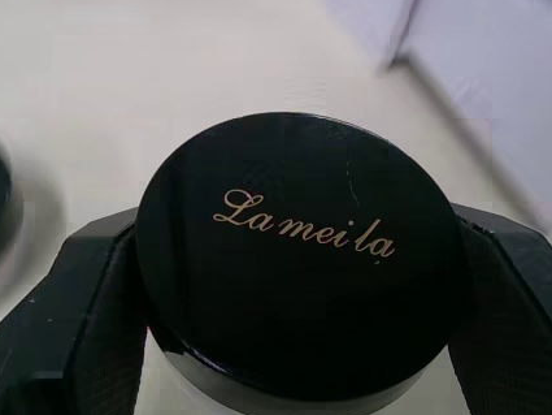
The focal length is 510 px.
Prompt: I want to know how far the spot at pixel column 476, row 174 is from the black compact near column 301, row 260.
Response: 0.13 m

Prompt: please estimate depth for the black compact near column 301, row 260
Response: 0.08 m

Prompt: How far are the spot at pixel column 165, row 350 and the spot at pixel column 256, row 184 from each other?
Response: 0.03 m

